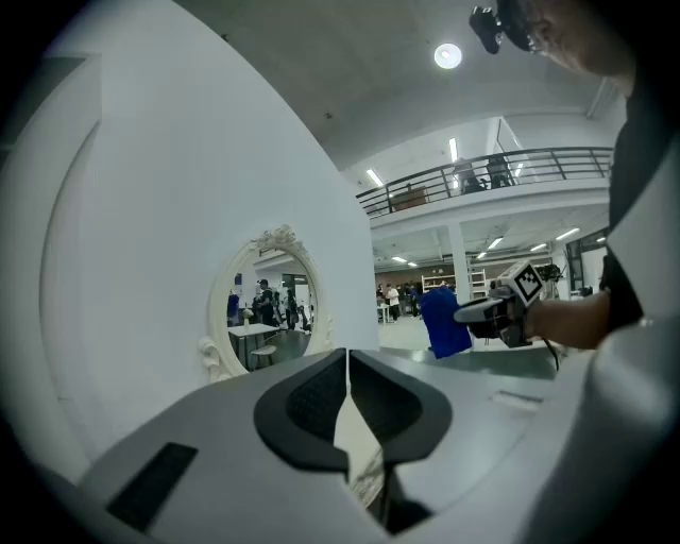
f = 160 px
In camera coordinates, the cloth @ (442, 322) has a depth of 0.277 m.
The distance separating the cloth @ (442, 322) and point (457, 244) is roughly 3.030 m.
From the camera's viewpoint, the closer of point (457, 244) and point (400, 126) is point (457, 244).
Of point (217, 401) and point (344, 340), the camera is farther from point (344, 340).
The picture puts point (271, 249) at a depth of 0.661 m.
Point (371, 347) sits 1.329 m from the camera.
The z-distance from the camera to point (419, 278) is 6.048 m.
